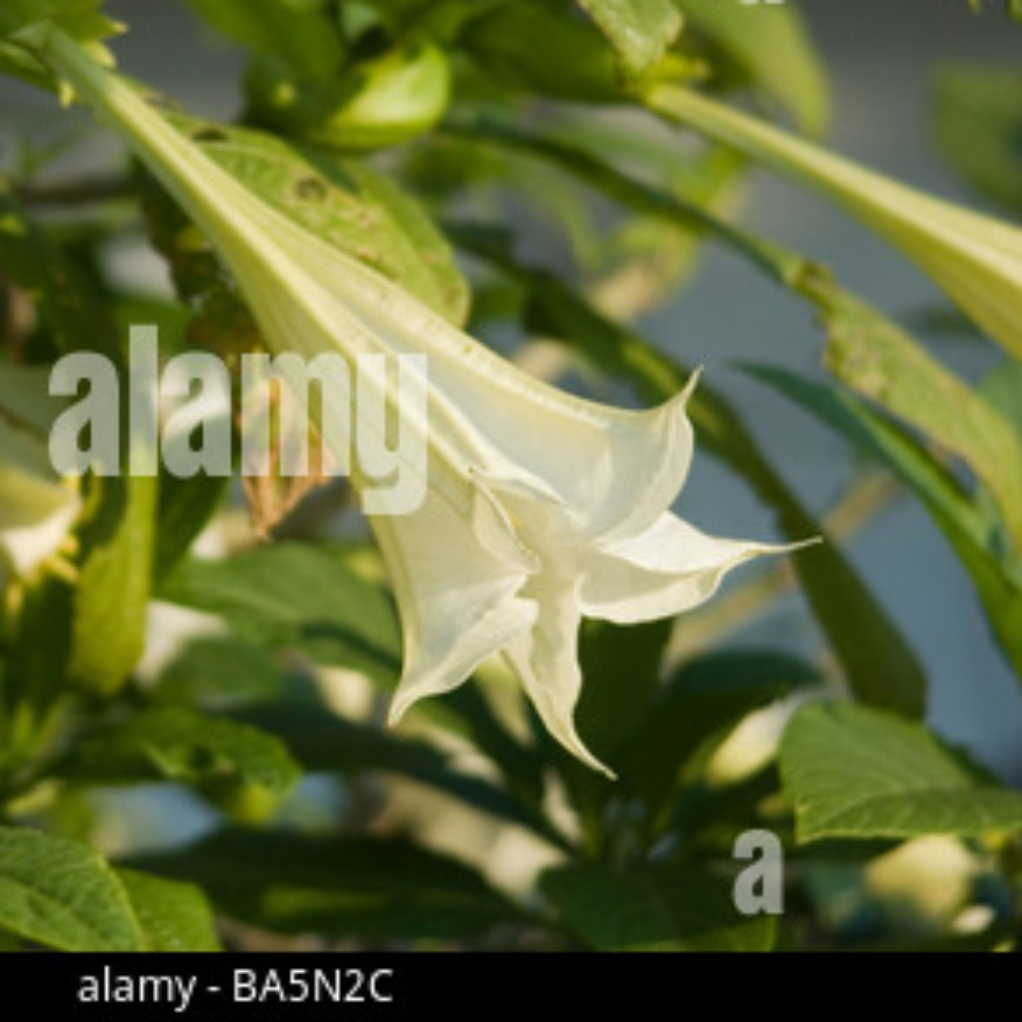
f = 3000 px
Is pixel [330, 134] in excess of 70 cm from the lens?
Yes.
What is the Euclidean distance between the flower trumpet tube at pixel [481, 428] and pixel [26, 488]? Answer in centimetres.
About 19.9 cm.
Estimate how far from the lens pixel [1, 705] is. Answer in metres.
About 1.016 m.
